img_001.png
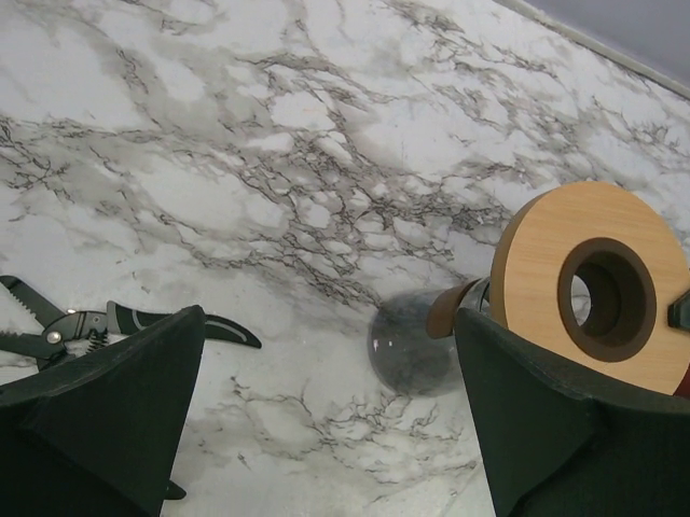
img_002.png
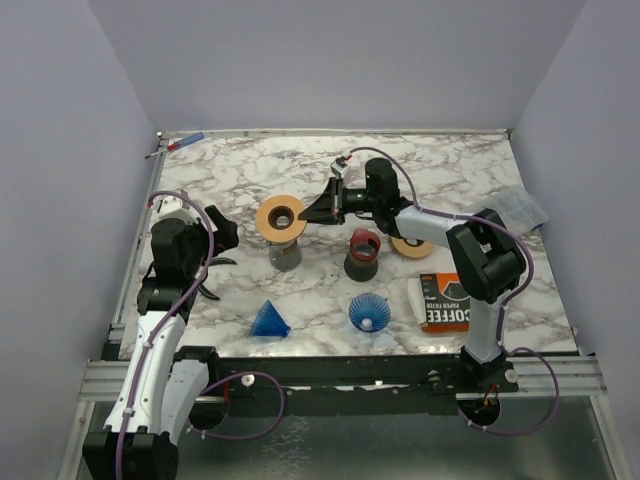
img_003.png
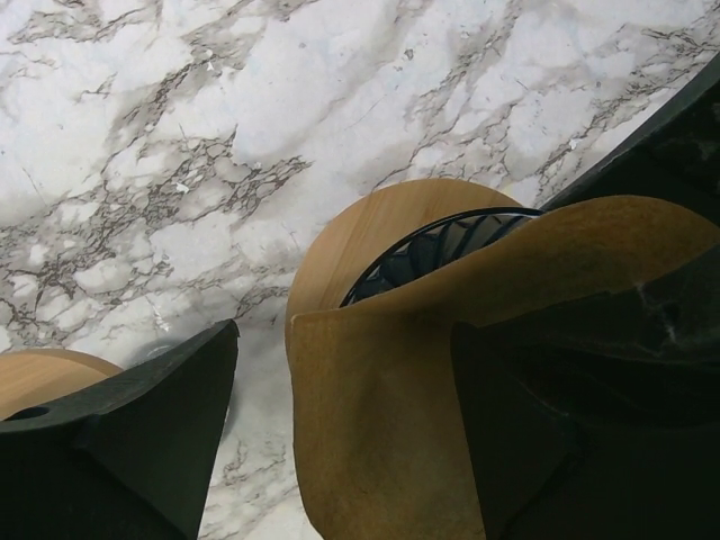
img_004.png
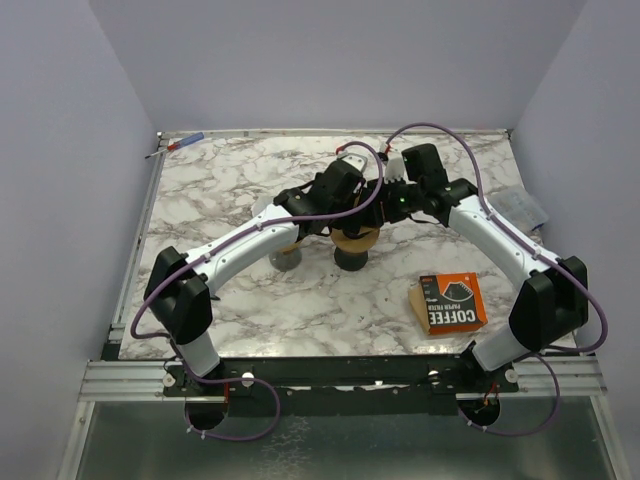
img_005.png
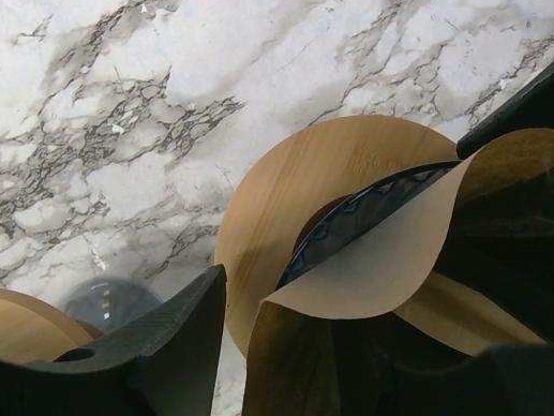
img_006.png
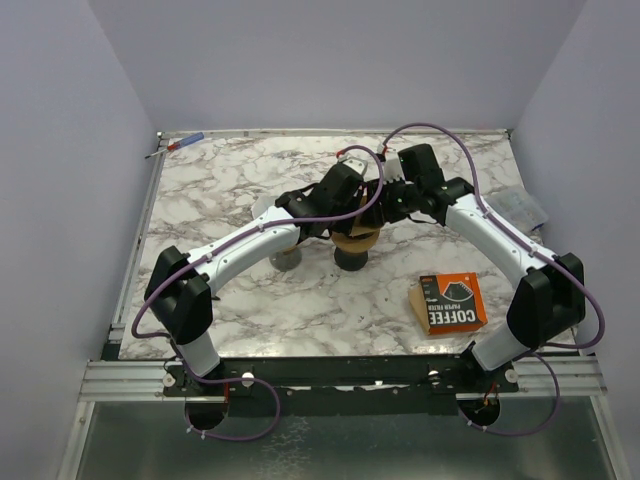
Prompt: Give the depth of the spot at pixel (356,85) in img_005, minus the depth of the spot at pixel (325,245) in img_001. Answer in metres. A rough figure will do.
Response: -0.05

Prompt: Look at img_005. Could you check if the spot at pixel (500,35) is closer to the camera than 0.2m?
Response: No

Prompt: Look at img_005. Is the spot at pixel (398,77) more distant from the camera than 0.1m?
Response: Yes

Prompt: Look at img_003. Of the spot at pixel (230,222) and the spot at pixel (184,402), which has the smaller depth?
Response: spot at pixel (184,402)

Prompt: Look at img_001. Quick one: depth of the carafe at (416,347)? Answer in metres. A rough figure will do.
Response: 0.36

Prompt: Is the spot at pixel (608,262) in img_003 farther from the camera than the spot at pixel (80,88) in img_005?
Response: No

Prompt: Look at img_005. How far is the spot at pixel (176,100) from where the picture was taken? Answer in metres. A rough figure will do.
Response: 0.31

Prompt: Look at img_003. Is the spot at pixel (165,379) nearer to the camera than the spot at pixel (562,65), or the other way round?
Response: spot at pixel (165,379)

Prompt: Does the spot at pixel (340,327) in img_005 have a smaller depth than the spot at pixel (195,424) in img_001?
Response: Yes

